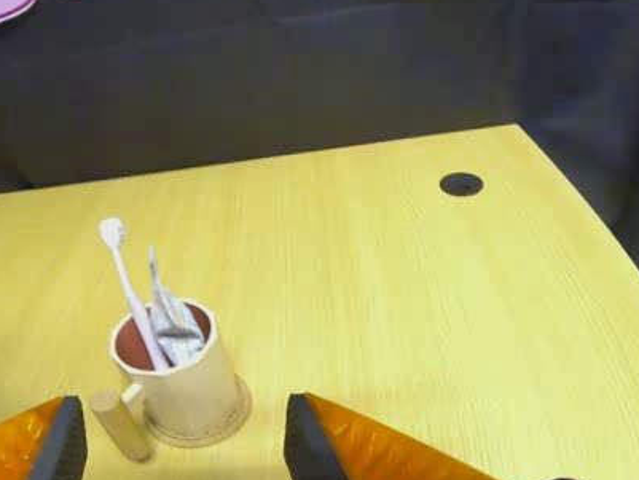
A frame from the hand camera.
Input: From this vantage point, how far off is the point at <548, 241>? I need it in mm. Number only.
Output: 489
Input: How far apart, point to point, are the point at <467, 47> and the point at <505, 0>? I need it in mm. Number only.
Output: 88
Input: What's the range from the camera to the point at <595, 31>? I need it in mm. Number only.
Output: 579
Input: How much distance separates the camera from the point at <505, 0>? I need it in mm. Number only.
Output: 548
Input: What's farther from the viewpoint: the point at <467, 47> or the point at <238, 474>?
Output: point at <467, 47>
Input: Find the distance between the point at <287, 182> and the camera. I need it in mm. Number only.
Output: 649
